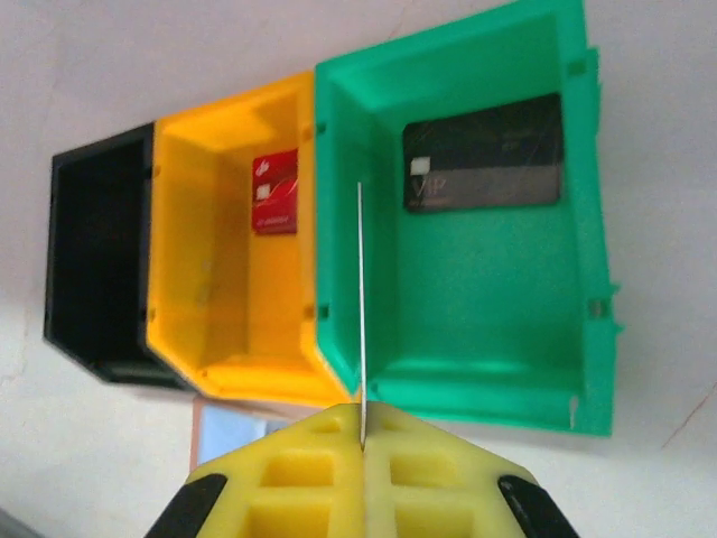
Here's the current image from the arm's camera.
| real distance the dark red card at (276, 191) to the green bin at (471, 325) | 6 in |
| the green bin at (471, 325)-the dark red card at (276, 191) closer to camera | The green bin |
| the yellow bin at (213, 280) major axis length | 7 in |
